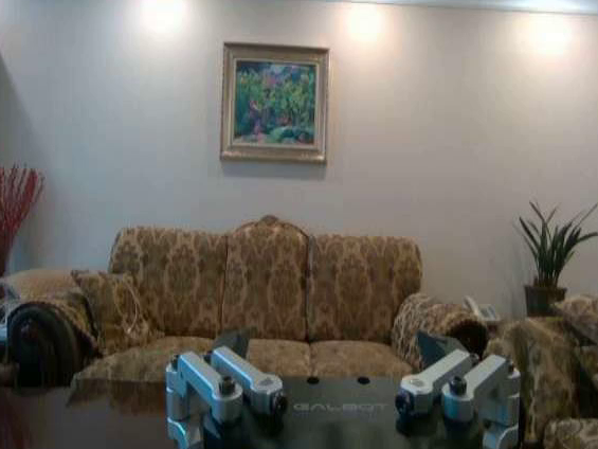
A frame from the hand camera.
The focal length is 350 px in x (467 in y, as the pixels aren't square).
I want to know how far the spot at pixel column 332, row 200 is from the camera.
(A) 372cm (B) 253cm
(B)
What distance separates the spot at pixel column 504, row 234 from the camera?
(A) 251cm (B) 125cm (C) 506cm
(A)
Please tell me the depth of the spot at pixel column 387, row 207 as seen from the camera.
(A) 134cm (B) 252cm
(B)
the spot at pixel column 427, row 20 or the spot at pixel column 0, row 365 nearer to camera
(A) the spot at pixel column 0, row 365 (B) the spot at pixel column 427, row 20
(A)
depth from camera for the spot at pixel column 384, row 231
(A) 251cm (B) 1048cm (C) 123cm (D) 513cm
(A)
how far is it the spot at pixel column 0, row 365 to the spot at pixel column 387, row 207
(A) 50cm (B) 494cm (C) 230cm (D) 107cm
(C)
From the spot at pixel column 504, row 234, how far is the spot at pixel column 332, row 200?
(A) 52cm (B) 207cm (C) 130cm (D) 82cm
(C)
